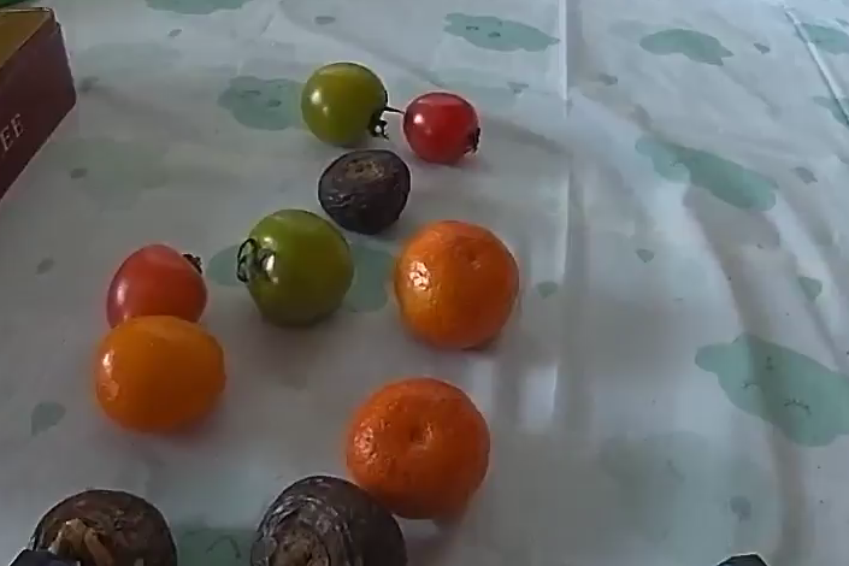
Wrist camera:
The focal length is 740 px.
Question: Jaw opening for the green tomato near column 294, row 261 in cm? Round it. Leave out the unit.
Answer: 3

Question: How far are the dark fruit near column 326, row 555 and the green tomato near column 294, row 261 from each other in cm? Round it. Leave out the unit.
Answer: 10

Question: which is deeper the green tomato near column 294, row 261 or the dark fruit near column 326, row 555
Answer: green tomato

